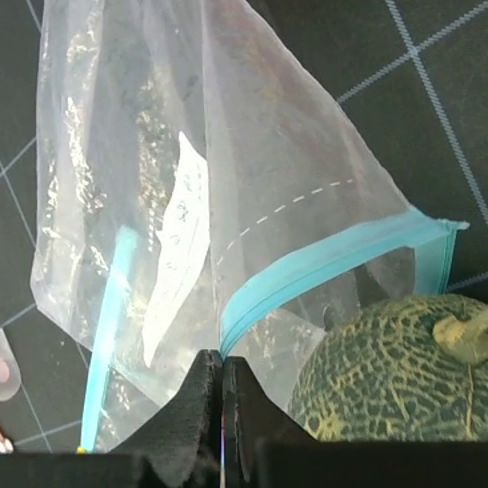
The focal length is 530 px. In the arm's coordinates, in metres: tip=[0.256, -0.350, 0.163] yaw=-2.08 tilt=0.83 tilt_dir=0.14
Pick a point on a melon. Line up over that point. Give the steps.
Melon: pixel (447, 379)
Spot straight below the gripper: (378, 281)
Offset right in the picture ≈ 0.051 m
Offset up in the picture ≈ -0.012 m
Picture right, in the arm's axes = (cos(yaw), sin(yaw)) = (cos(-2.08), sin(-2.08)) = (-0.487, -0.873)
Picture up, in the arm's axes = (-sin(yaw), cos(yaw)) = (0.873, -0.487)
Move = offset right · picture right + offset up · picture up = 0.051 · (-0.487, -0.873) + (-0.012) · (0.873, -0.487) = (-0.035, -0.039) m
Target = tip + move = (0.256, -0.350) + (-0.035, -0.039) = (0.221, -0.389) m
Distance to move = √((-0.035)² + (-0.039)²) = 0.052 m
Already lined up (within 0.02 m)? 0.052 ≥ 0.02, so no
